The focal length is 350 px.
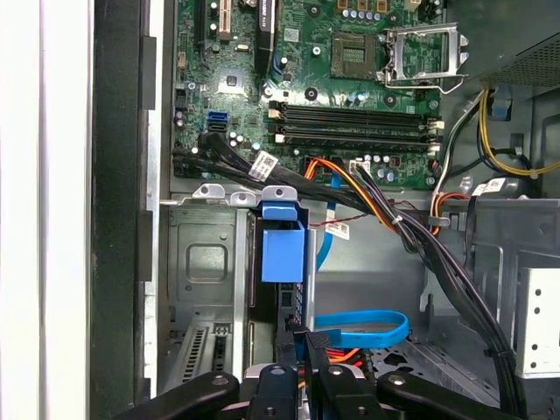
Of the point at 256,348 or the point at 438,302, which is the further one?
the point at 438,302

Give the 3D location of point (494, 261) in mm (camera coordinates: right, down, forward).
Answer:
(161, 34, 255)

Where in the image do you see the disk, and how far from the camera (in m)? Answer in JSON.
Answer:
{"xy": [282, 244], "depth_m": 0.173}

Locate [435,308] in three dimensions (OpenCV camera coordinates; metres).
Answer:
(0.133, 0.079, 0.293)

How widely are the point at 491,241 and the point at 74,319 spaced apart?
0.274 meters

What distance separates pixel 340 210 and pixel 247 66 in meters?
0.152

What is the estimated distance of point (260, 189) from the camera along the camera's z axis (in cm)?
25.4

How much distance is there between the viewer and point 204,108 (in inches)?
11.91

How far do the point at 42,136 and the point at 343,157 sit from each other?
0.233m

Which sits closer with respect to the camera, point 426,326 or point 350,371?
point 350,371

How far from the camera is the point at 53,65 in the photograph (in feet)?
0.454

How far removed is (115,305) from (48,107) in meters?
0.087

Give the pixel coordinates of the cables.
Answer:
[411, 237]

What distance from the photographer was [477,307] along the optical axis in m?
0.226

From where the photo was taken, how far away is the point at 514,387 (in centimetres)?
21.0

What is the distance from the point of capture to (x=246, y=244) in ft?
0.573

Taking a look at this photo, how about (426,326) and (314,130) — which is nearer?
(314,130)

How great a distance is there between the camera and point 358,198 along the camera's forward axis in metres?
0.277

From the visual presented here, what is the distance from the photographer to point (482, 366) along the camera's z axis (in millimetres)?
268
